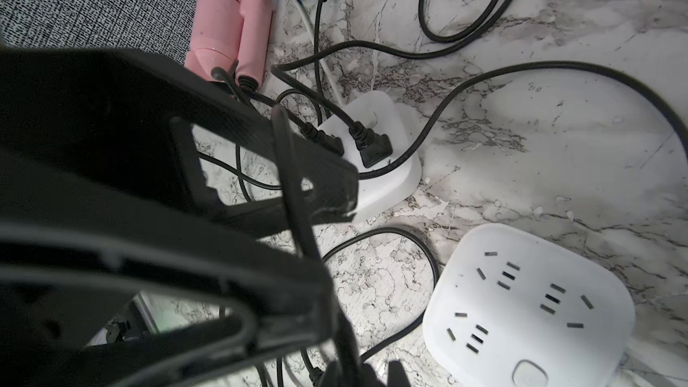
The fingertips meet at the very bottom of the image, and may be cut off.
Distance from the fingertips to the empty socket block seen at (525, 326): 4.6 in.
